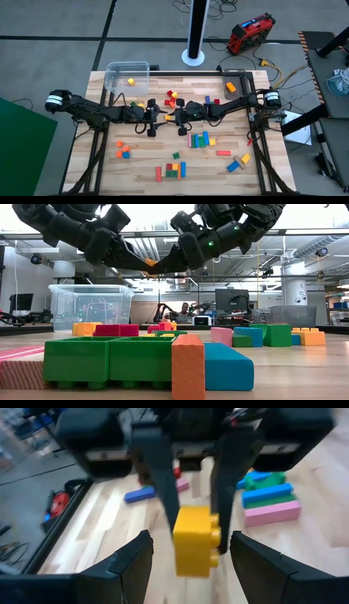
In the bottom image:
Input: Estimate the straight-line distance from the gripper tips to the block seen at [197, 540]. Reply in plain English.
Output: About 0.8 inches from the block seen at [197, 540].
